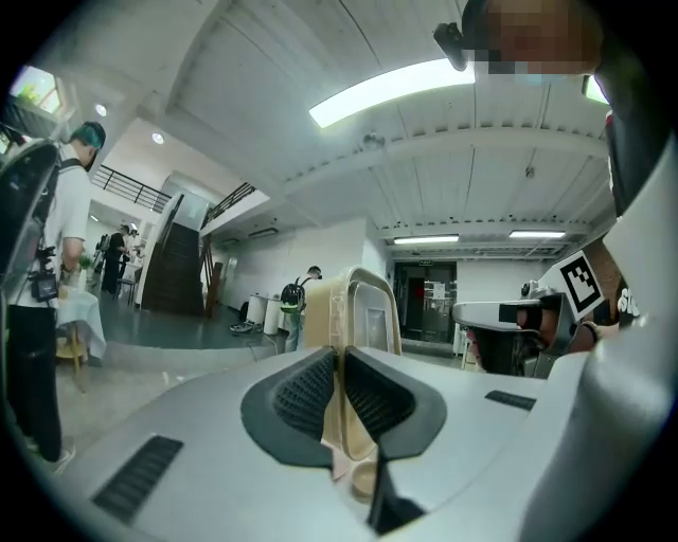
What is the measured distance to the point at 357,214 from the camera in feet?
11.21

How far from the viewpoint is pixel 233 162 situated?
182.3 centimetres

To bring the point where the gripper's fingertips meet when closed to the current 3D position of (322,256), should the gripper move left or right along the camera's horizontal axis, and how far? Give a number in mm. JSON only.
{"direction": "left", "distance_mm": 361}

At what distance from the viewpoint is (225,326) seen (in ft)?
9.84

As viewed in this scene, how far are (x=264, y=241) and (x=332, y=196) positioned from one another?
3.28 m

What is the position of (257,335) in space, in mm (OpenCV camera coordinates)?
(-1660, 1350, 2988)

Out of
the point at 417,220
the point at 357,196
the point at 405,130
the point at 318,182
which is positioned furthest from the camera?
the point at 417,220

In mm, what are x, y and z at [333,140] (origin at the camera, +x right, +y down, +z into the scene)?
(-65, -1655, 1717)

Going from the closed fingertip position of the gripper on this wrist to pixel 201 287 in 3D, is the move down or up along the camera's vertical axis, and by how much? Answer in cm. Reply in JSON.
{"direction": "down", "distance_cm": 48.9}

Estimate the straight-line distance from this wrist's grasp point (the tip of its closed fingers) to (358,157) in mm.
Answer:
2344

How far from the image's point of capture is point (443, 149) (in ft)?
4.58

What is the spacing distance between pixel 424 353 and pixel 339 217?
4.43 m

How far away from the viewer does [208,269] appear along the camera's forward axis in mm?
4234

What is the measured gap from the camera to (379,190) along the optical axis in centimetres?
255.8

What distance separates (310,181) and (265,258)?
330.6 cm

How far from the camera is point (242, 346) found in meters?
2.13

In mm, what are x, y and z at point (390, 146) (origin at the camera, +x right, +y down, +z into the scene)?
(647, -1538, 1657)

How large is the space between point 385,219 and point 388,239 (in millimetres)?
1046

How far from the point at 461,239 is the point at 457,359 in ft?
10.96

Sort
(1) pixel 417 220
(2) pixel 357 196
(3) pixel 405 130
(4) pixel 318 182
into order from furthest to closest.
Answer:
(1) pixel 417 220
(2) pixel 357 196
(4) pixel 318 182
(3) pixel 405 130

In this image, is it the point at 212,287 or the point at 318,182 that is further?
the point at 212,287

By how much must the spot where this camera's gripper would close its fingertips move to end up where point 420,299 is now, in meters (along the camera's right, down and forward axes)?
(2.851, 0.967, 5.109)

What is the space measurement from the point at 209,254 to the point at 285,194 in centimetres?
383.1

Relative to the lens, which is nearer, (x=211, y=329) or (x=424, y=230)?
(x=211, y=329)

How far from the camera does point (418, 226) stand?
3508 mm

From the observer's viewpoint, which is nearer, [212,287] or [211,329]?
[211,329]

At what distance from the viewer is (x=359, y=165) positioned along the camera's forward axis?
1.88 metres
